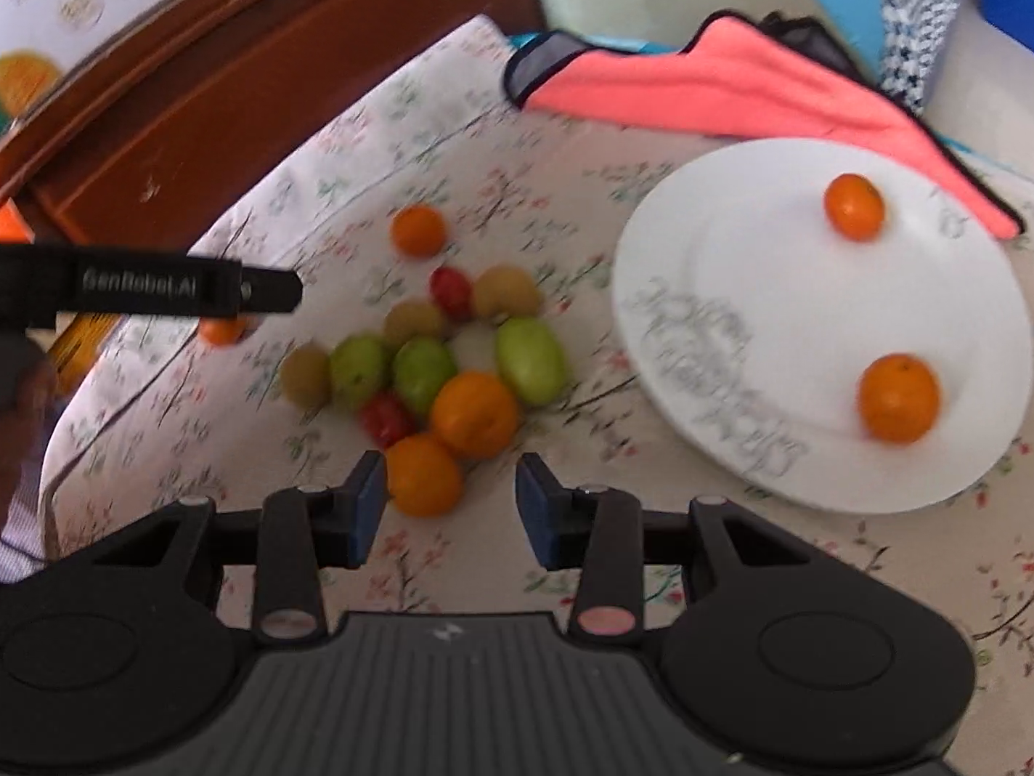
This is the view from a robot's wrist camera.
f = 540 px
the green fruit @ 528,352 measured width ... 2.6 centimetres
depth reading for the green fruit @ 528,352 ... 20.2 centimetres
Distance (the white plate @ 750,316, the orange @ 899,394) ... 7.6 centimetres
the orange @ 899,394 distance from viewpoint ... 13.0 centimetres
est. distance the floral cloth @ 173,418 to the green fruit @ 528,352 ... 21.3 centimetres
